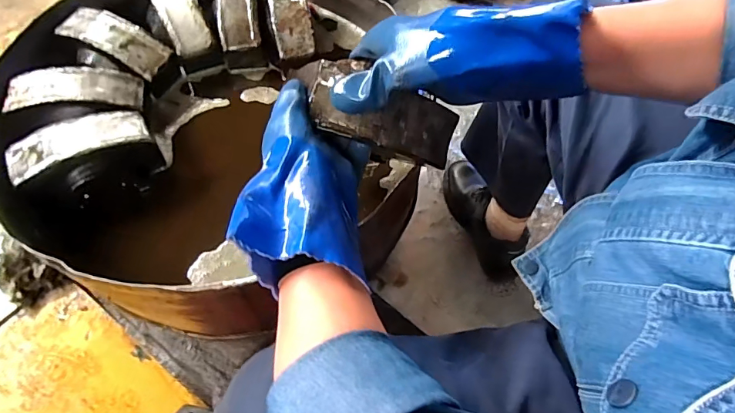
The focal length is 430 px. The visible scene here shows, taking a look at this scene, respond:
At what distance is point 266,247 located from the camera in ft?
0.99

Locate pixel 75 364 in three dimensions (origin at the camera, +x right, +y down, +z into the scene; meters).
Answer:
(-0.543, 0.295, 0.822)

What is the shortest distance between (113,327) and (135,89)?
1.581 feet

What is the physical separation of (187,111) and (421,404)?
579 millimetres

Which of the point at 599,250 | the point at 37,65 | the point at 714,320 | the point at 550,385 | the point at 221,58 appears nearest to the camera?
the point at 714,320

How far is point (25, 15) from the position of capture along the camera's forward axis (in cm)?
126.4

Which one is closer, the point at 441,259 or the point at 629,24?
the point at 629,24

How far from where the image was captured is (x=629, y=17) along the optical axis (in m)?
0.33

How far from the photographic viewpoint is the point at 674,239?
9.29 inches

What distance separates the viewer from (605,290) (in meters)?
0.28

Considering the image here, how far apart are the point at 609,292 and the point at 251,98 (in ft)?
1.91

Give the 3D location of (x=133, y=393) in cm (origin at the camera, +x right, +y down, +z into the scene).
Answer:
(-42.6, 34.1, 80.2)

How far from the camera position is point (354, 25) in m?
0.77

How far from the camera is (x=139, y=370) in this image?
0.82 metres

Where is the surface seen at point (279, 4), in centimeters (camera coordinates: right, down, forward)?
(-13.6, -31.4, 68.4)

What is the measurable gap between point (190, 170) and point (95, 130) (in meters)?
0.12

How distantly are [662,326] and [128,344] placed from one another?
875 mm

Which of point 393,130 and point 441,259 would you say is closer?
point 393,130

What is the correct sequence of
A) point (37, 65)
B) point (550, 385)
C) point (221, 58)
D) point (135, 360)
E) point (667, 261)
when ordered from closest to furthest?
point (667, 261) → point (550, 385) → point (37, 65) → point (221, 58) → point (135, 360)

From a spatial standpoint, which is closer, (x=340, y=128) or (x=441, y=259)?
(x=340, y=128)

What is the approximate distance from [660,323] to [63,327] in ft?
3.22

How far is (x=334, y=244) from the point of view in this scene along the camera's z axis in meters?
0.32

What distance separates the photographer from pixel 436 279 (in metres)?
0.89
